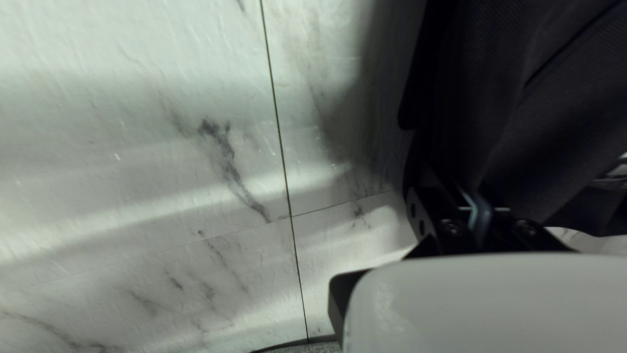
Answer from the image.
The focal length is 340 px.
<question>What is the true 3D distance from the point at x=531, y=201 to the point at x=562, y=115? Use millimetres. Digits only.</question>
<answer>47</answer>
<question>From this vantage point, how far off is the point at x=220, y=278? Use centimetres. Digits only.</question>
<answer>21</answer>
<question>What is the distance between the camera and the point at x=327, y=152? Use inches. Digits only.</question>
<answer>7</answer>
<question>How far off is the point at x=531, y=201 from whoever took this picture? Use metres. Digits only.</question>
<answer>0.18</answer>
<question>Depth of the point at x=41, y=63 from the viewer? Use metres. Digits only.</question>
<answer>0.12</answer>
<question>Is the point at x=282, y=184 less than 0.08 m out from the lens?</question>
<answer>no</answer>
